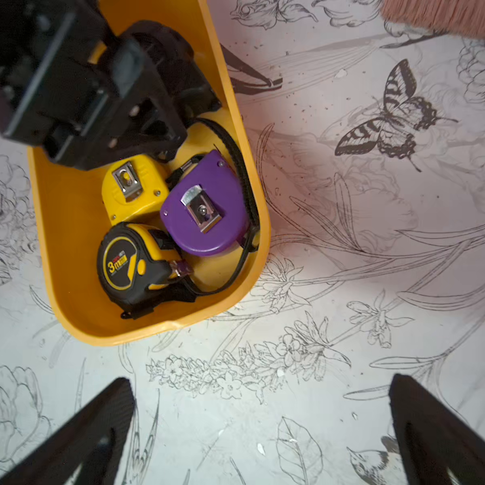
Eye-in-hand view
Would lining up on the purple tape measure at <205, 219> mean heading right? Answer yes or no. no
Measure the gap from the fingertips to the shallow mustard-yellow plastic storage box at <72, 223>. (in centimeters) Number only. 20.4
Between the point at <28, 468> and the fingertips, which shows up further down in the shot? the point at <28, 468>
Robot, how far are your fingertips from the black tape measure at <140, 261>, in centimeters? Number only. 14.4
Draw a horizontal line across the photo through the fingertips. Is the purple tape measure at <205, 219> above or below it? above
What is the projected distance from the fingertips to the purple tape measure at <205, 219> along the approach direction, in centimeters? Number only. 12.8
